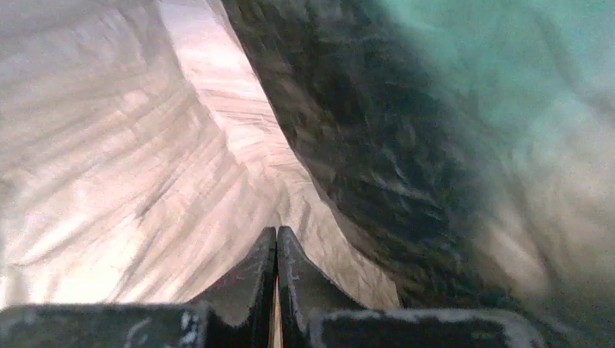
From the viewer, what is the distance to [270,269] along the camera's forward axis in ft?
0.34

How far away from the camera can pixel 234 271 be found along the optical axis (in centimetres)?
9.7

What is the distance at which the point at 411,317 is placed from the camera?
3.4 centimetres

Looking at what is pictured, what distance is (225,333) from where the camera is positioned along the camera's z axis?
0.04 m

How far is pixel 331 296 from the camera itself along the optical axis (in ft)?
0.27

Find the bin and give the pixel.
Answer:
(482,34)

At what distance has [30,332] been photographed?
30 mm

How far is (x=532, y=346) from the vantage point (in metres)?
0.03

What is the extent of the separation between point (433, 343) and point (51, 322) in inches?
1.32

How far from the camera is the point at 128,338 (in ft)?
0.10

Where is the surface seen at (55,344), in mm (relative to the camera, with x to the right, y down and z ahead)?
(-21, 15, 30)

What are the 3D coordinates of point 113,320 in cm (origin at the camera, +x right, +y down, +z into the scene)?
(-1.7, 1.3, 3.2)

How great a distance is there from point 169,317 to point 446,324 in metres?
0.03
